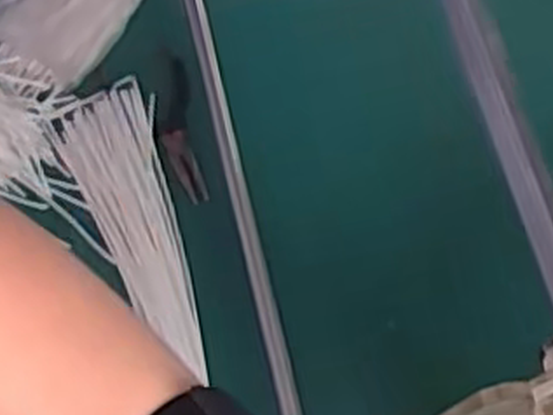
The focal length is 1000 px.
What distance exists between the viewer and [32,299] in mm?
312

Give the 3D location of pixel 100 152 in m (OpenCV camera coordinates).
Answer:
(-0.121, -0.038, 0.687)

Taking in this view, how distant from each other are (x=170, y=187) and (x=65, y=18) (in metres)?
0.16

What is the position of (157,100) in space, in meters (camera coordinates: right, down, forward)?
(-0.082, -0.074, 0.697)

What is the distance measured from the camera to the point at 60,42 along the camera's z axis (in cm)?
73.1

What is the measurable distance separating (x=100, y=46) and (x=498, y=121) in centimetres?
34.4

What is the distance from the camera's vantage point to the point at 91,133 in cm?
69.6

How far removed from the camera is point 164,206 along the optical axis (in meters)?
0.67

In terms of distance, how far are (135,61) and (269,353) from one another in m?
0.23

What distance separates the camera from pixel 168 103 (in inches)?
27.48

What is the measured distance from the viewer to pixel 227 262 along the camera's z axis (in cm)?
67.4

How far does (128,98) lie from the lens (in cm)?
70.2

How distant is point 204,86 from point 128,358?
410 mm

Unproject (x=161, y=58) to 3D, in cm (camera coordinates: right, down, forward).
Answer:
(-8.1, -10.5, 71.4)

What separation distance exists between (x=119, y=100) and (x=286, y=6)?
6.29 inches

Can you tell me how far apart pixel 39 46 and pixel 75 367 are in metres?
0.47

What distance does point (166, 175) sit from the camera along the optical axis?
682 mm

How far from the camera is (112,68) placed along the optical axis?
71.6 centimetres
